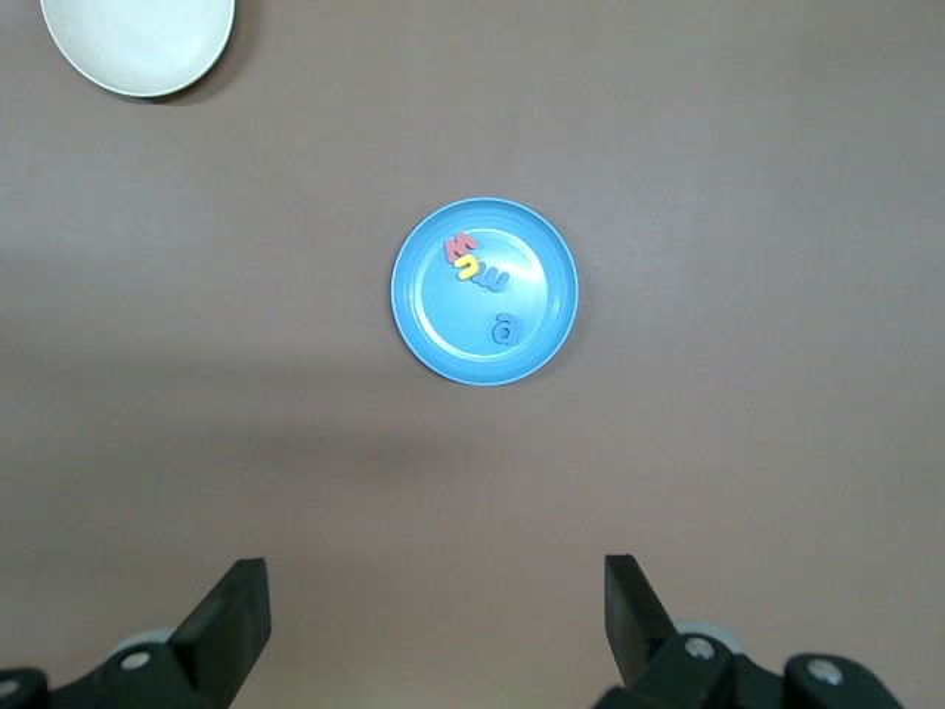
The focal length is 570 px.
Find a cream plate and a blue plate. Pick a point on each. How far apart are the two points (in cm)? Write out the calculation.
Cream plate: pixel (139, 48), depth: about 59.7 cm
Blue plate: pixel (483, 284), depth: about 62.3 cm
Offset in the image plane: about 43.9 cm
Depth offset = 62.3 - 59.7 = 2.6 cm
Distance = sqrt(offset in the image plane^2 + depth offset^2) = sqrt(43.9^2 + 2.6^2) = 44.0 cm
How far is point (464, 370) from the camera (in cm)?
62.3
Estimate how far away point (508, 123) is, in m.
0.607
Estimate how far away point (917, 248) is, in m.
0.611
